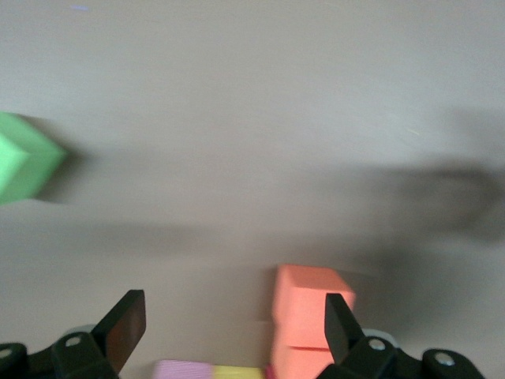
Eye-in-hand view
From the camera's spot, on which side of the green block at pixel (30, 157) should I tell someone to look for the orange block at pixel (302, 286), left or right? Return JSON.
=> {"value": "right"}
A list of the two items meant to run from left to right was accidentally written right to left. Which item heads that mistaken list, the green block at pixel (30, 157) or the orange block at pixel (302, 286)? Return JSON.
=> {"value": "the orange block"}
